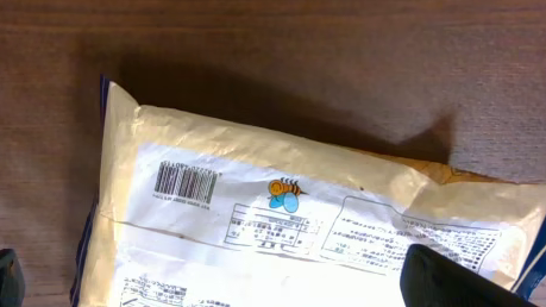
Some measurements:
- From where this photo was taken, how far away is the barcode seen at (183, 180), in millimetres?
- 165 mm
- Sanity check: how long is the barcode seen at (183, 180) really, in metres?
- 0.024 m
